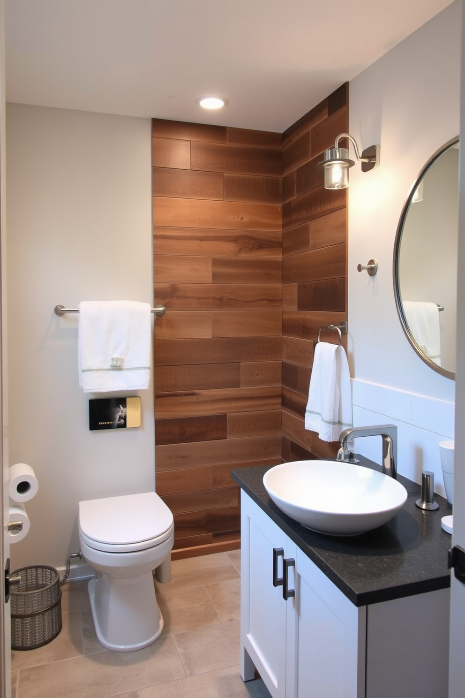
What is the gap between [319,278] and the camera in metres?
2.40

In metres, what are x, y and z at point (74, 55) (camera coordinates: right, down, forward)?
(-0.61, -1.12, 1.92)

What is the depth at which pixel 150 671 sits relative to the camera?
1907 millimetres

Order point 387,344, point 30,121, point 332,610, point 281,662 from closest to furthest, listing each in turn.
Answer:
1. point 332,610
2. point 281,662
3. point 387,344
4. point 30,121

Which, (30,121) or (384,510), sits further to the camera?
(30,121)

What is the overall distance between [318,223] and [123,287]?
1.02m

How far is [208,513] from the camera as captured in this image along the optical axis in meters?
2.76

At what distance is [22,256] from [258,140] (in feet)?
4.51

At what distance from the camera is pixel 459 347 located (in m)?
0.80

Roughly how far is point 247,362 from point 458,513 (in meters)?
1.99

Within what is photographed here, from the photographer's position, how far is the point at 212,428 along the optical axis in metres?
2.73

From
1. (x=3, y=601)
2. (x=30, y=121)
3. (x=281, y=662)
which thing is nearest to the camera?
(x=3, y=601)

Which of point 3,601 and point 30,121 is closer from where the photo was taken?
point 3,601

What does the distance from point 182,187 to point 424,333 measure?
1.51m

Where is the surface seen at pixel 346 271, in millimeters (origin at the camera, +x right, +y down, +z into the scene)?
(495, -338, 2180)

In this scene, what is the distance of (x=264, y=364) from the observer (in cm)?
282

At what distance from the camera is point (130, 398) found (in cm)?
259

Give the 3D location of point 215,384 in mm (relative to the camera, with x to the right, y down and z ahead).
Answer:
(-91, 193, 2732)

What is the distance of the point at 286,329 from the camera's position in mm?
2789

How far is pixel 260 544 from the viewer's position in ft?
5.39

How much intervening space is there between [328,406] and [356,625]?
43.7 inches

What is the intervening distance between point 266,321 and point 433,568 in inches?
69.8

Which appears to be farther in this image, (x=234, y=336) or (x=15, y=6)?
(x=234, y=336)
